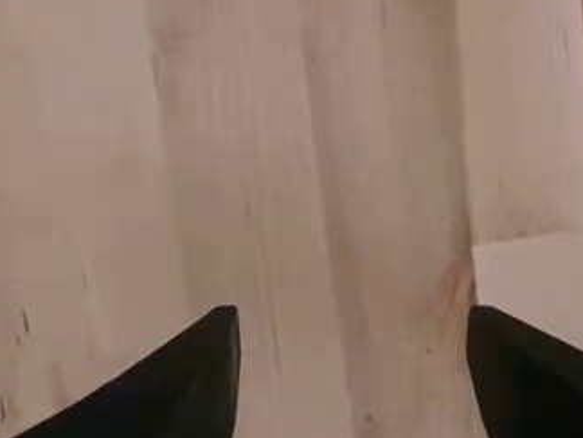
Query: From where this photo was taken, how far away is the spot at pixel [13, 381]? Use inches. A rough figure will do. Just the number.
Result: 7
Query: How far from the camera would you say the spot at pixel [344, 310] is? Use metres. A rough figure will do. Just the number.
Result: 0.18
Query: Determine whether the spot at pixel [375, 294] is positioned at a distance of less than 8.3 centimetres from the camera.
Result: no
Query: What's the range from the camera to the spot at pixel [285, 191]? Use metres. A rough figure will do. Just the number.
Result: 0.18
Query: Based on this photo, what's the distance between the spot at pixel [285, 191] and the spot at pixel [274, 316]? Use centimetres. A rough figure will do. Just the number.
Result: 4
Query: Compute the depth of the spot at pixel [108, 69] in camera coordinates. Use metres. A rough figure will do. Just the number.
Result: 0.18
